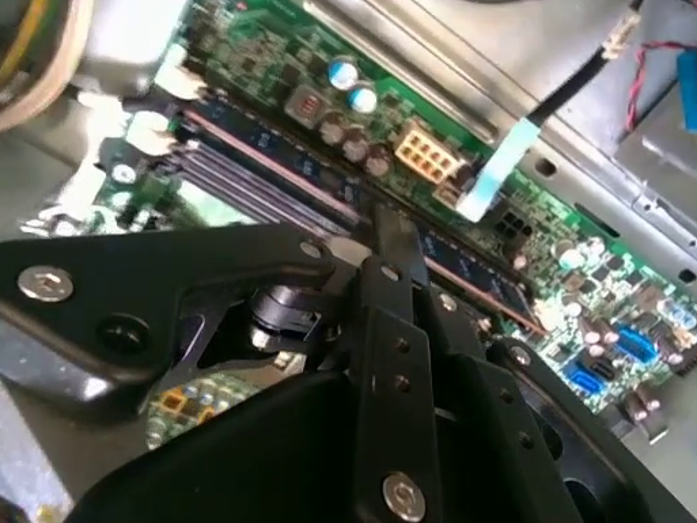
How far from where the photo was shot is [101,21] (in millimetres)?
170

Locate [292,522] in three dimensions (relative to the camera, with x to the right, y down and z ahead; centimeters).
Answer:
(-0.6, 3.0, 6.3)

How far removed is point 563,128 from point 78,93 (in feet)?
0.551

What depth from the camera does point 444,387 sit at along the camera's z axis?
0.322 ft

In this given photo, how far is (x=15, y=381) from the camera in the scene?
0.220 ft

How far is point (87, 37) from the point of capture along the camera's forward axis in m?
0.172

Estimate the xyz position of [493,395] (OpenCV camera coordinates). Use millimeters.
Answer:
(24, 22, 88)

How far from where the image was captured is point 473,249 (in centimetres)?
19.4

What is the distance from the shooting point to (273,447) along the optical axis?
7.1 centimetres

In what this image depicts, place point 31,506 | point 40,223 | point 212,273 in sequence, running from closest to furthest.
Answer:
point 31,506
point 212,273
point 40,223

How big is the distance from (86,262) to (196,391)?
0.544 ft

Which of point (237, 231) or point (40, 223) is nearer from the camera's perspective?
point (237, 231)

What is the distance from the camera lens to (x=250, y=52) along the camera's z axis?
0.545ft

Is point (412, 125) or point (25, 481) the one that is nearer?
point (25, 481)

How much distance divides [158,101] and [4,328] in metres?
0.113

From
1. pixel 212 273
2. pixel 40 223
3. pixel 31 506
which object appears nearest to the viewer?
pixel 31 506

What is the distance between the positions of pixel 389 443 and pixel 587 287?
0.549 ft

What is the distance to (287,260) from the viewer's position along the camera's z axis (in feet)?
0.352

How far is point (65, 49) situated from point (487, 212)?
147 mm

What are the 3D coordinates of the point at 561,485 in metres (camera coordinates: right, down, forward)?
(0.030, 0.032, 0.075)

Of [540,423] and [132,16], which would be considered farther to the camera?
[132,16]

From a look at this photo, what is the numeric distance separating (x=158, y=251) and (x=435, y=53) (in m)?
0.129

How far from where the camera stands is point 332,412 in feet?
0.267
